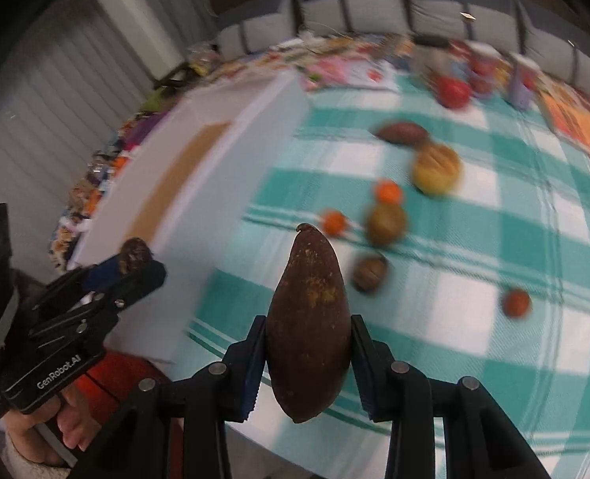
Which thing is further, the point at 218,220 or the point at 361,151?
the point at 361,151

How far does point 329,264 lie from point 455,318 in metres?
0.182

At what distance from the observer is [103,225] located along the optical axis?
376 millimetres

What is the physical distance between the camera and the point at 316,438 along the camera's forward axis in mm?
183

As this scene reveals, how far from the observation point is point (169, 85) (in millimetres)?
1193

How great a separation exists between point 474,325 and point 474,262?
0.230 ft

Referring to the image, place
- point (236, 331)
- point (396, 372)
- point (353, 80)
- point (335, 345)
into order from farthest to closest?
point (353, 80) → point (236, 331) → point (335, 345) → point (396, 372)

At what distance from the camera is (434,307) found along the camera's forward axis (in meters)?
0.209

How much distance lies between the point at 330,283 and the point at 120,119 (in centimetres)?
338.2

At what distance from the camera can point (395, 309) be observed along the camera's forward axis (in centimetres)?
22.3

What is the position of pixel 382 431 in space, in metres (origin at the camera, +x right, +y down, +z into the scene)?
(0.082, 0.182, 0.166)

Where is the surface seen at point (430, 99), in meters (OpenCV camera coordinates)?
(0.256, -0.281, 0.361)

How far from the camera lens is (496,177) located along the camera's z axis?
246 millimetres

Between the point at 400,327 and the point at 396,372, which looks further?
the point at 400,327

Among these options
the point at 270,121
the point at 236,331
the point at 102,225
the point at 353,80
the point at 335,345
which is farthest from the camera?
the point at 353,80

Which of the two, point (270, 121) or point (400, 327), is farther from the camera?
point (270, 121)

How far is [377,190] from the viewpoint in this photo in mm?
278

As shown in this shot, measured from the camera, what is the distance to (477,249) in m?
0.218

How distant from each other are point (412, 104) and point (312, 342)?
0.458m

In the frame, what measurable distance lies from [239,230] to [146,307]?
0.548 feet

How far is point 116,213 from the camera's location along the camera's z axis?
40.1cm

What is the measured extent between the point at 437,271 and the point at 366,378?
0.201 metres

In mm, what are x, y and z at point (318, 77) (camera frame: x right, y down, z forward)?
(46, -357, 446)
